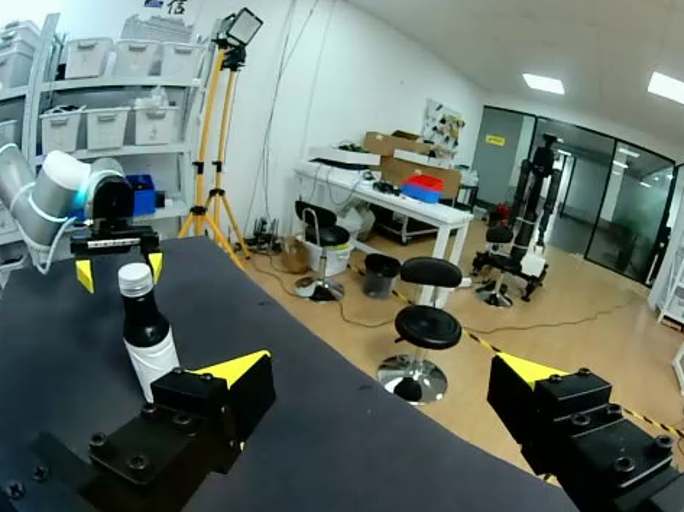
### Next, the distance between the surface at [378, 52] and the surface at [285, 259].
Just about 2.49 m.

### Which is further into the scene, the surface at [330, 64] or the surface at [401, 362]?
I'd go with the surface at [330, 64].

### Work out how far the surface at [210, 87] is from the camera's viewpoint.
I'd estimate 1.56 m.

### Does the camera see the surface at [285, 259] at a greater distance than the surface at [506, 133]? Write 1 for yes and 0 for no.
0

